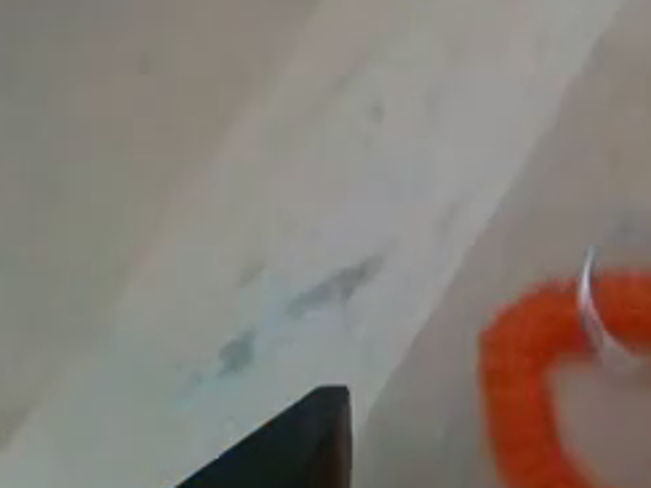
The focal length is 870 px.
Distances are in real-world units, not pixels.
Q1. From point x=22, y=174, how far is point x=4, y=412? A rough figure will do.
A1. 0.04 metres

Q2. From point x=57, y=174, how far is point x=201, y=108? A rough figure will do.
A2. 0.03 metres

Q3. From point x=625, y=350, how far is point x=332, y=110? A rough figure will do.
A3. 0.06 metres

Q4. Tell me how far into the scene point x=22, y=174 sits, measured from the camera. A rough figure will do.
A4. 0.16 metres

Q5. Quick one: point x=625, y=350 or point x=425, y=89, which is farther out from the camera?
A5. Point x=425, y=89

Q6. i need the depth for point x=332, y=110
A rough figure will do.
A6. 0.15 metres

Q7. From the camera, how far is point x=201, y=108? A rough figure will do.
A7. 0.16 metres

